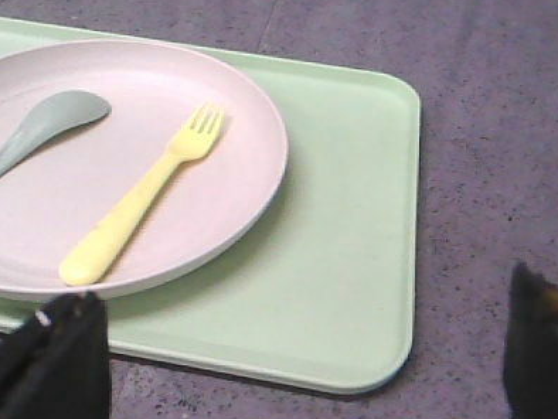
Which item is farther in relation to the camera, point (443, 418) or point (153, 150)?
point (153, 150)

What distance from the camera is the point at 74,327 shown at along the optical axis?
0.10m

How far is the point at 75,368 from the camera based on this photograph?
10.4 centimetres

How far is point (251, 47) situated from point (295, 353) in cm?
29.2

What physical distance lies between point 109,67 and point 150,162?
0.300 feet

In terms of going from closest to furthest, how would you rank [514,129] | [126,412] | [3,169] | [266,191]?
[126,412] → [266,191] → [3,169] → [514,129]

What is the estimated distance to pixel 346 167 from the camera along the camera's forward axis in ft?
1.45

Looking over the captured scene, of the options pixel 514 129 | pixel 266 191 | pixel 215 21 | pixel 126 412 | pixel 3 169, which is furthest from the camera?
pixel 215 21

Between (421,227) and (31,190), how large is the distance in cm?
22.8

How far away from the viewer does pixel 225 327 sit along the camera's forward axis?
13.78 inches

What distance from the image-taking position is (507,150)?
46.9 centimetres

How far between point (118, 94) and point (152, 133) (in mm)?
46

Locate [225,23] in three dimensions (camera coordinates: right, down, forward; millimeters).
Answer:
(-45, -158, 581)

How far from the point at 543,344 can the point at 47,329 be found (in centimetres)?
7.0

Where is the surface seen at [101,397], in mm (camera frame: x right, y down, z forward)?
(-28, 30, 116)

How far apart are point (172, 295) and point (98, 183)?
0.10m

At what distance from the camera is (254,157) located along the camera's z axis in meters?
0.43

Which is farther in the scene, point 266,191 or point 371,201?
point 371,201

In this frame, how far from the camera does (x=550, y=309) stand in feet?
0.33

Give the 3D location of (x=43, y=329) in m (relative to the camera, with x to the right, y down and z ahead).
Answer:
(-0.033, 0.017, 0.100)

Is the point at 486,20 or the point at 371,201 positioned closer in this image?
the point at 371,201

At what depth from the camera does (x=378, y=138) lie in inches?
18.40

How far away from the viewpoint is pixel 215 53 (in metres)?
0.52
